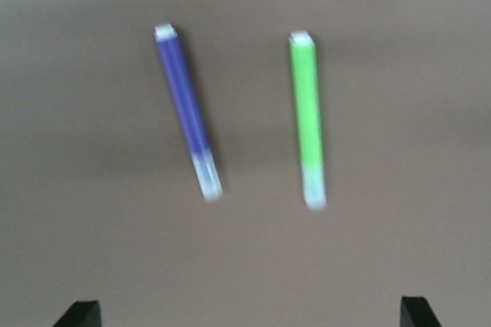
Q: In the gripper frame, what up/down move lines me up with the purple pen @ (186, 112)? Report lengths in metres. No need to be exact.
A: Move the gripper 0.05 metres up.
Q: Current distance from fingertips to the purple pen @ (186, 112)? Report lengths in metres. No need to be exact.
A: My estimate: 0.22 metres.
